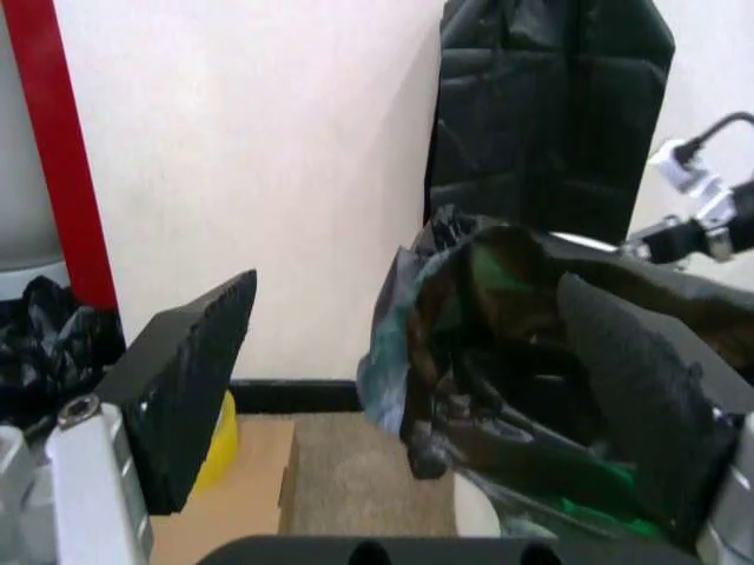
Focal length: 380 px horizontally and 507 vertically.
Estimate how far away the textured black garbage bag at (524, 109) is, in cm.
48.1
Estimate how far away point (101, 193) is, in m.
0.52
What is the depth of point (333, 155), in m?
0.52
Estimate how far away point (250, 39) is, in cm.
47.0
